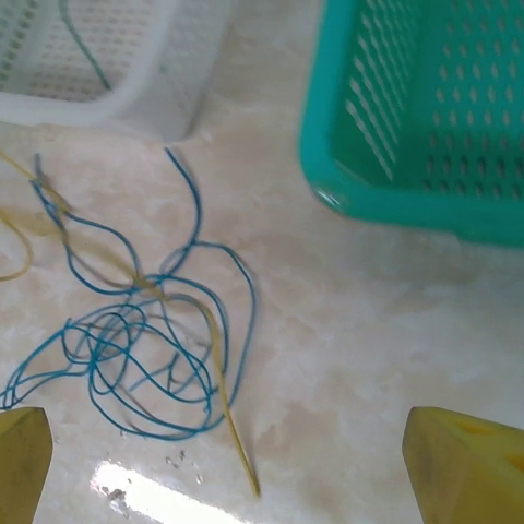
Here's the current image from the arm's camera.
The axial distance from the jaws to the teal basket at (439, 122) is 194 mm.
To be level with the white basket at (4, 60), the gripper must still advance 351 mm.
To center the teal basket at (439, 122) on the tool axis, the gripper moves 126 mm right and 40 mm up.
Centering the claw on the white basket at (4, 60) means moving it 195 mm left and 73 mm up.
